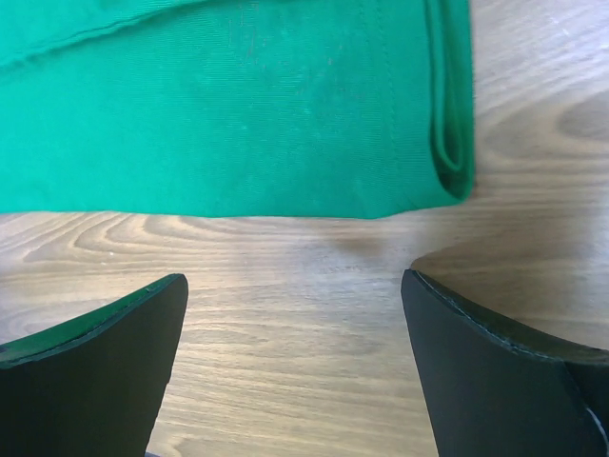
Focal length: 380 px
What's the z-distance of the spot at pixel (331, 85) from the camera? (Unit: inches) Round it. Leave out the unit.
6
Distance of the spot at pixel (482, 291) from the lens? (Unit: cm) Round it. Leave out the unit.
14
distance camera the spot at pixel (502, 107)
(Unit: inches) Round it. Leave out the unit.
5
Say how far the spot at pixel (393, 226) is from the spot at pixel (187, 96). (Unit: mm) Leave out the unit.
114
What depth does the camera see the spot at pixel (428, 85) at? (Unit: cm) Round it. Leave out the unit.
12
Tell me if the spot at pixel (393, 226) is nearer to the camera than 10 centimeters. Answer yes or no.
no
